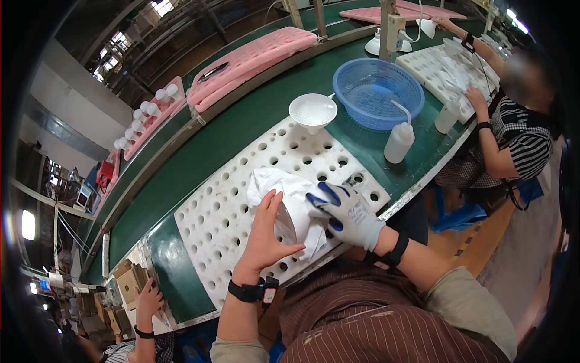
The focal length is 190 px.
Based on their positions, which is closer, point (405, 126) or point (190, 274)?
point (405, 126)

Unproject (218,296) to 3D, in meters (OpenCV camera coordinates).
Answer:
(-0.199, 0.299, 0.416)

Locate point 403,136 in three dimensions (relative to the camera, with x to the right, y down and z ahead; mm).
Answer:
(264, -117, 365)

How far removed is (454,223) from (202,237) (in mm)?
1304

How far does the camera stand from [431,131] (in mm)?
461

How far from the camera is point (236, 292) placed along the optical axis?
0.991 feet

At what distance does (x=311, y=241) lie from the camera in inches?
15.33

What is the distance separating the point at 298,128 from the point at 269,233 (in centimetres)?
31.9

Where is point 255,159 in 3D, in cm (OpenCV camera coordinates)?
(-9.9, -7.6, 51.5)

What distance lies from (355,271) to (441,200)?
2.767 feet

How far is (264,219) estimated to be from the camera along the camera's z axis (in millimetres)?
345

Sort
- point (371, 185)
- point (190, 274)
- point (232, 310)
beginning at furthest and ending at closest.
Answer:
point (190, 274) → point (371, 185) → point (232, 310)

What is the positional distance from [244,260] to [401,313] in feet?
0.958

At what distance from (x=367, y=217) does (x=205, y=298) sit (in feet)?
1.719

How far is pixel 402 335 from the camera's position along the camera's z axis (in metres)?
0.147

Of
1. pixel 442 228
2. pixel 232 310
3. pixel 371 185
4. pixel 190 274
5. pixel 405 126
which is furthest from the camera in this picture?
pixel 442 228

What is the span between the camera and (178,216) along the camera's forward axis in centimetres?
52.8

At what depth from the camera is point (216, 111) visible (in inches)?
25.21

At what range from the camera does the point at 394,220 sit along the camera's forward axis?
0.443 metres

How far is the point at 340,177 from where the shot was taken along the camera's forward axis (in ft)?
1.455

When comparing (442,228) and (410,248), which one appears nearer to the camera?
(410,248)

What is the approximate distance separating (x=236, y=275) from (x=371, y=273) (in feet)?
1.082
